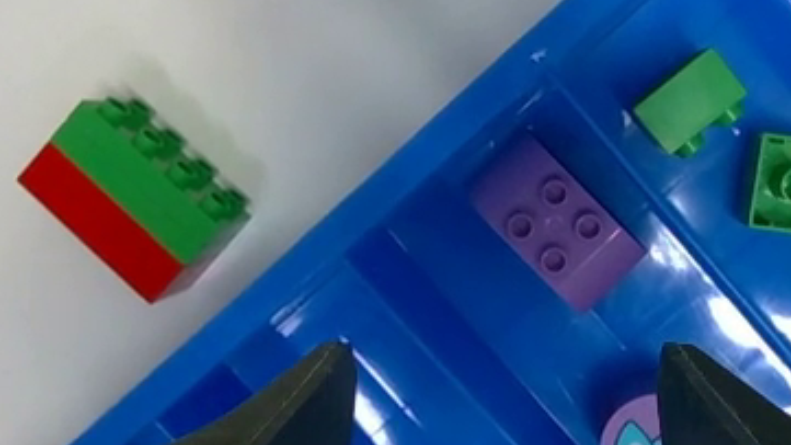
Q1. Is the purple brick @ (559, 222) rightward of where the gripper currently is?
Options: Yes | No
A1. Yes

Q2. Compared with the jaws, is the green-on-red brick @ (134, 196) on the left or the right?
Options: left | right
A2. left

Q3. What's the approach-axis offset to the green-on-red brick @ (134, 196) from the fingertips?
Options: 12.3cm | 6.1cm | 3.0cm | 25.1cm
A3. 12.3cm

